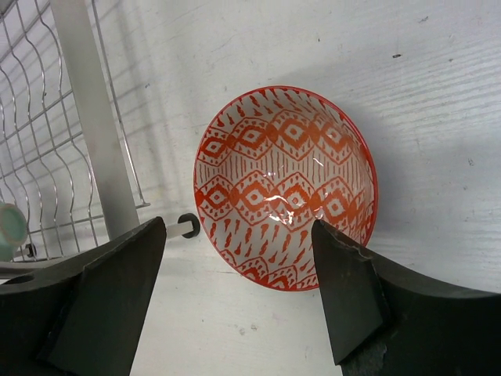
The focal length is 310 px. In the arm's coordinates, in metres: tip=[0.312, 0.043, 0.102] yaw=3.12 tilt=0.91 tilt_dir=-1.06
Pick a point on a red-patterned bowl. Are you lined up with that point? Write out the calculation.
Red-patterned bowl: at (284, 160)
Where the gripper would land if lowered straight down: (304, 203)
Gap right in the picture ~ -0.017 m
Gap up in the picture ~ 0.030 m
Picture right, in the arm's axes = (cos(yaw), sin(yaw)) = (cos(3.12), sin(3.12)) = (-1.000, 0.022)
Picture up, in the arm's axes = (-sin(yaw), cos(yaw)) = (-0.022, -1.000)
Move = gap right * picture right + gap up * picture up = -0.017 * (-1.000, 0.022) + 0.030 * (-0.022, -1.000) = (0.016, -0.030) m
Target = tip + move = (0.312, 0.043) + (0.016, -0.030) = (0.328, 0.013) m
Distance to move = sqrt(0.016**2 + (-0.030)**2) = 0.034 m
Lined up (within 0.02 m)? 0.034 >= 0.02, so no
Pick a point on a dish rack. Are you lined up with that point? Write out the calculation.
Dish rack: at (49, 125)
Where the gripper would land if lowered straight down: (304, 203)
Gap right in the picture ~ -0.379 m
Gap up in the picture ~ 0.071 m
Picture right, in the arm's axes = (cos(yaw), sin(yaw)) = (cos(3.12), sin(3.12)) = (-1.000, 0.022)
Picture up, in the arm's axes = (-sin(yaw), cos(yaw)) = (-0.022, -1.000)
Move = gap right * picture right + gap up * picture up = -0.379 * (-1.000, 0.022) + 0.071 * (-0.022, -1.000) = (0.377, -0.079) m
Target = tip + move = (0.312, 0.043) + (0.377, -0.079) = (0.689, -0.036) m
Distance to move = sqrt(0.377**2 + (-0.079)**2) = 0.385 m
Lined up (within 0.02 m)? 0.385 >= 0.02, so no
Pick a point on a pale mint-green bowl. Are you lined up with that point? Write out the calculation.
Pale mint-green bowl: at (12, 221)
Where the gripper would land if lowered straight down: (304, 203)
Gap right in the picture ~ -0.335 m
Gap up in the picture ~ -0.044 m
Picture right, in the arm's axes = (cos(yaw), sin(yaw)) = (cos(3.12), sin(3.12)) = (-1.000, 0.022)
Picture up, in the arm's axes = (-sin(yaw), cos(yaw)) = (-0.022, -1.000)
Move = gap right * picture right + gap up * picture up = -0.335 * (-1.000, 0.022) + (-0.044) * (-0.022, -1.000) = (0.336, 0.037) m
Target = tip + move = (0.312, 0.043) + (0.336, 0.037) = (0.648, 0.080) m
Distance to move = sqrt(0.336**2 + 0.037**2) = 0.338 m
Lined up (within 0.02 m)? 0.338 >= 0.02, so no
